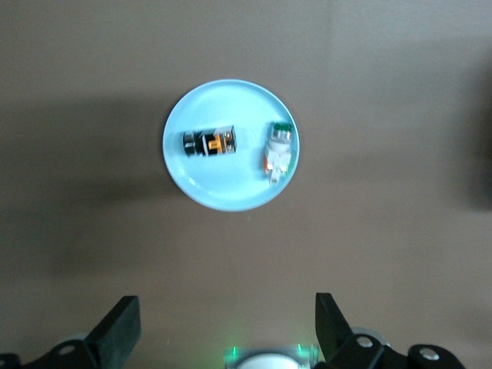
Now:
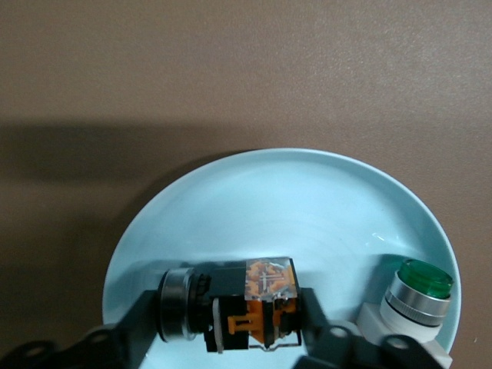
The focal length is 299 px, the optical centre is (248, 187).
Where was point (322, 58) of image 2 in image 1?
[236, 43]
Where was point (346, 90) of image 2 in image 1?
[247, 55]
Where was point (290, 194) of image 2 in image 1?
[230, 99]
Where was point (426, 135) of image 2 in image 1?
[281, 71]
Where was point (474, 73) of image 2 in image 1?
[295, 45]
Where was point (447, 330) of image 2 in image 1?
[296, 149]
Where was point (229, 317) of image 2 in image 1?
[209, 143]
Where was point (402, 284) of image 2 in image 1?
[274, 131]
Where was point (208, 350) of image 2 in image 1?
[203, 156]
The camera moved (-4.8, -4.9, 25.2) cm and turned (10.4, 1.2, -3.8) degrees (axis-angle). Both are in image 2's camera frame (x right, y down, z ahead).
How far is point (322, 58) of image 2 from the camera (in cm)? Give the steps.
Match in image 1: (236, 43)
Lens distortion: small
Corrected for the turn = (236, 43) rotated by (-10.4, -1.2, 3.8) degrees = (238, 104)
Disparity in x = 238 - 322 = -84 px
Pixels from centre = 238 - 248 = -10 px
Depth = (focal length * move right - pixels from centre * move ahead) / disparity = (299 * (-4.8) - (-10) * 25.2) / (-84) = (-1435.2 - (-252)) / (-84) = -1183.2 / (-84) = 14.1 cm
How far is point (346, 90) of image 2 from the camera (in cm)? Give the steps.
Match in image 1: (247, 55)
Lens distortion: small
Corrected for the turn = (247, 55) rotated by (-10.4, -1.2, 3.8) degrees = (247, 116)
Disparity in x = 247 - 346 = -99 px
Pixels from centre = 247 - 248 = -1 px
Depth = (focal length * move right - pixels from centre * move ahead) / disparity = (299 * (-4.8) - (-1) * 25.2) / (-99) = (-1435.2 - (-25.2)) / (-99) = -1410 / (-99) = 14.2 cm
